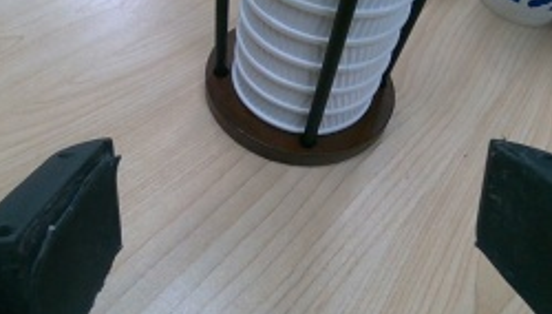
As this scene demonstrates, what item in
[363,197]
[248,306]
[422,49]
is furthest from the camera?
[422,49]

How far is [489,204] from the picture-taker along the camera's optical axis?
9.5 centimetres

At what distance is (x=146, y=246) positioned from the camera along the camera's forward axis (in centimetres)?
21.1

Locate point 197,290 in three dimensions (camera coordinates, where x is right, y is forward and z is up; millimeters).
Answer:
(-34, 204, -57)

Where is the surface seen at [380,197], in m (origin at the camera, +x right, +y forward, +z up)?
(0.052, 0.246, -0.020)

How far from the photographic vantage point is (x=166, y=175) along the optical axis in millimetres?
234

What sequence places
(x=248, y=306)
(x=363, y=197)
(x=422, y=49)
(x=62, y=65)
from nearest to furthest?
(x=248, y=306) → (x=363, y=197) → (x=62, y=65) → (x=422, y=49)

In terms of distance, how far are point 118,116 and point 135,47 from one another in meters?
0.054

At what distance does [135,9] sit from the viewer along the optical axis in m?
0.301

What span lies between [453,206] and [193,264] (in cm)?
13.4

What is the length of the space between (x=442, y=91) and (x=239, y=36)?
5.42 inches

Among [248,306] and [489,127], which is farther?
[489,127]

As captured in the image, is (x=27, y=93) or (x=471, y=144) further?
(x=471, y=144)

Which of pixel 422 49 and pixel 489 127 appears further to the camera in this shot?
pixel 422 49

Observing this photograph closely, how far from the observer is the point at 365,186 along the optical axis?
248 mm

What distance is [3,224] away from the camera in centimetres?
6.4

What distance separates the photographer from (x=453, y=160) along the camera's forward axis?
267 millimetres

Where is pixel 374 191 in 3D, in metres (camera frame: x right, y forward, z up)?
(0.050, 0.248, -0.017)

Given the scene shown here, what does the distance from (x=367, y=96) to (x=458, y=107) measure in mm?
78

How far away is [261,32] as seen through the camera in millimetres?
211

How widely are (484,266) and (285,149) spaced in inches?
4.27

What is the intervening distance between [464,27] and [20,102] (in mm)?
291

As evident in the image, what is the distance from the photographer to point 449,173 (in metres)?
0.261
